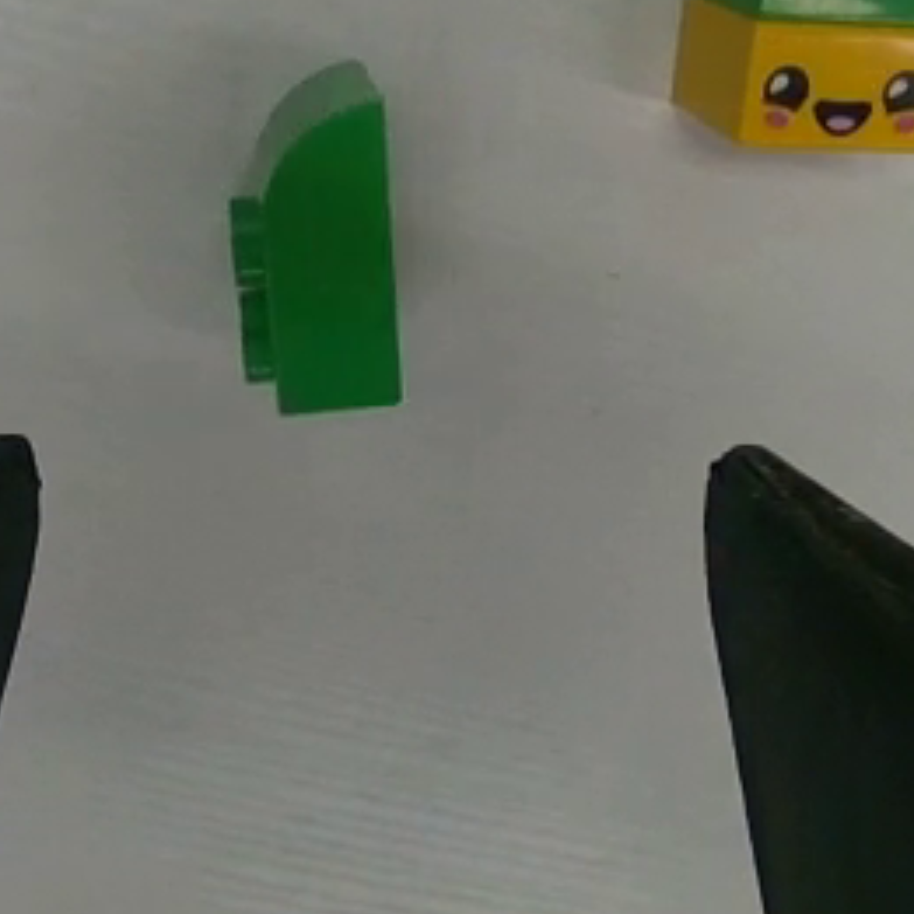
Q1. How wide should I open the fingers to get around the green brick?
A1. 2.4 cm

Q2. What's the camera's distance to the green brick?
A2. 19.7 cm

Q3. Need to know how long the green brick is before moving on.
A3. 5.1 cm

